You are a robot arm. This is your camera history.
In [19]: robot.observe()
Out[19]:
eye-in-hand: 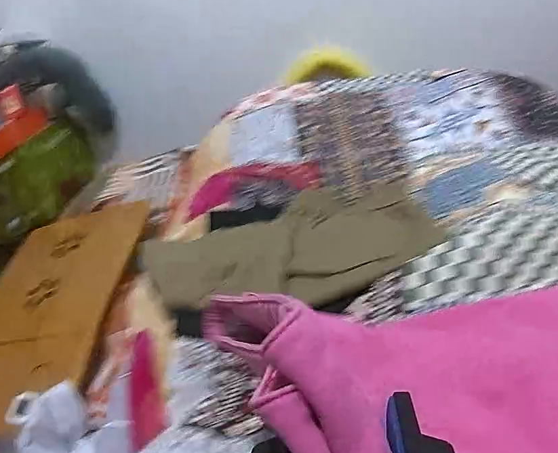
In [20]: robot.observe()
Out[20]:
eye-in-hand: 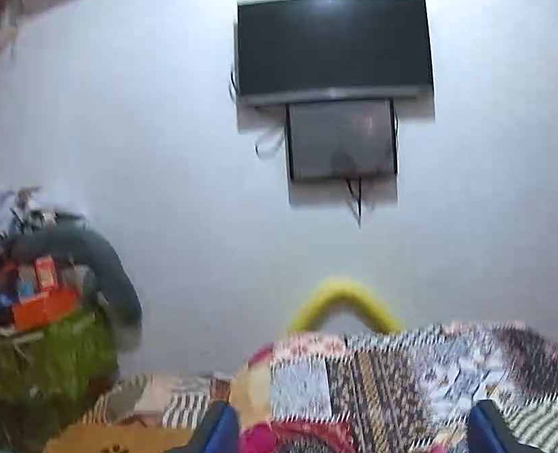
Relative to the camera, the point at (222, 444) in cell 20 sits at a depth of 0.11 metres.
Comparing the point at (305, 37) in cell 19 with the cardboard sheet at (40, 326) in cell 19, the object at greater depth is the point at (305, 37) in cell 19.
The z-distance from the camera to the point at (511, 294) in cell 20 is 1.56 metres.
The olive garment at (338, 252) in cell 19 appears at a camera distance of 0.45 metres.
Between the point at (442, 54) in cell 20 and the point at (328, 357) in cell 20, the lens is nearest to the point at (328, 357) in cell 20.
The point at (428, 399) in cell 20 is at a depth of 0.73 metres.
